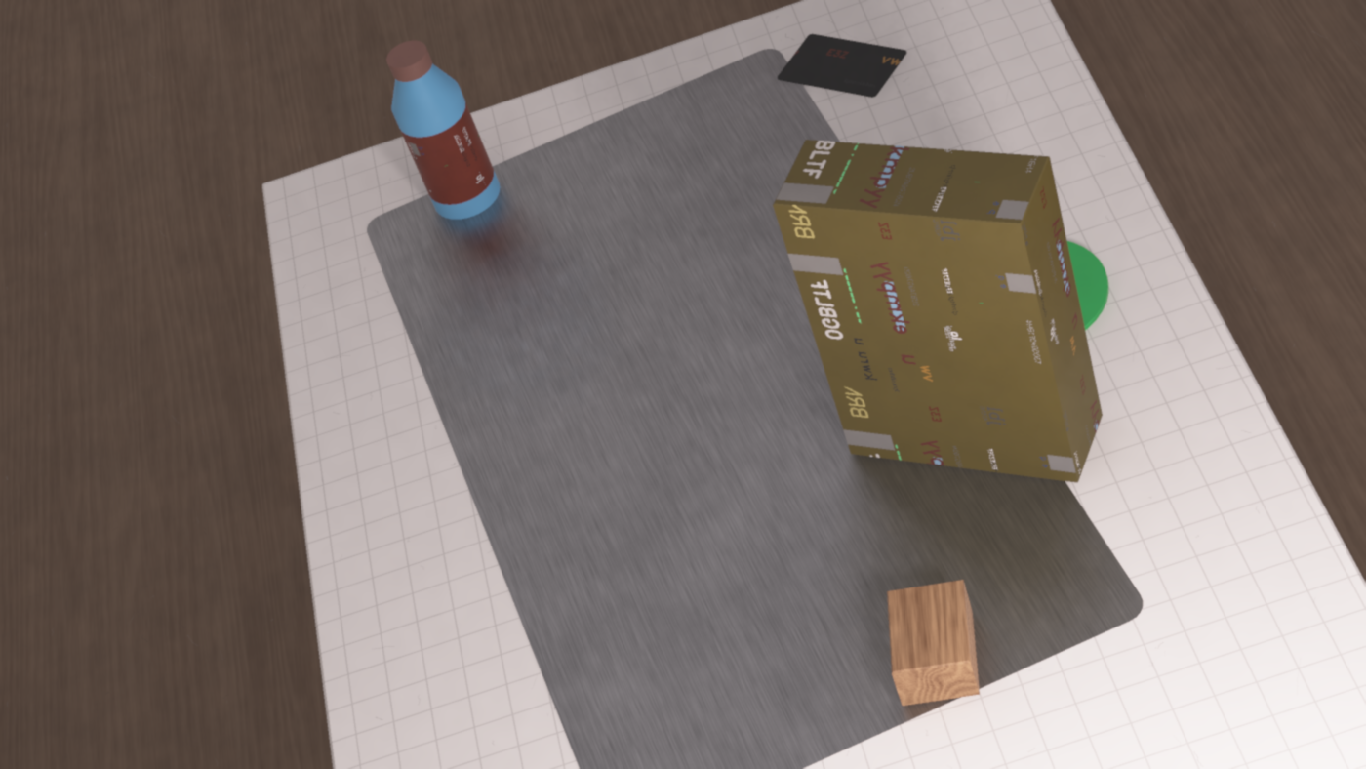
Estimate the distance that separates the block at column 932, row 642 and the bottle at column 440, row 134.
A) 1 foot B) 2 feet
B
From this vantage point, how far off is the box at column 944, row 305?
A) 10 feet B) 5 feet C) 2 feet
B
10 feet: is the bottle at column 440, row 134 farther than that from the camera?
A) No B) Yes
A
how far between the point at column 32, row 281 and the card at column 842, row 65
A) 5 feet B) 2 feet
A
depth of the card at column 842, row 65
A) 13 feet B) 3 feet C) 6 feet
C
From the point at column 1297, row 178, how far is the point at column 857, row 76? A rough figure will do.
3 feet.
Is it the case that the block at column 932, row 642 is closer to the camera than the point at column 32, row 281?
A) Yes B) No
A
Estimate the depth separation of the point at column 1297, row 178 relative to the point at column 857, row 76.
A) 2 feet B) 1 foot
A
